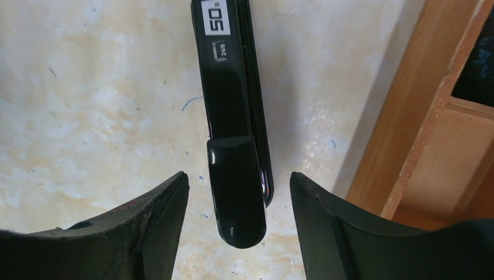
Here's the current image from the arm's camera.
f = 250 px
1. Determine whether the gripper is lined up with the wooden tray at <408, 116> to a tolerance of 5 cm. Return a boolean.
false
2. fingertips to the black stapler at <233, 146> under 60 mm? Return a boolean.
true
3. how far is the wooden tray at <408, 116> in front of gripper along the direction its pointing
About 2 cm.
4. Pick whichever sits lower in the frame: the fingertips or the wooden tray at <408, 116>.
The fingertips.
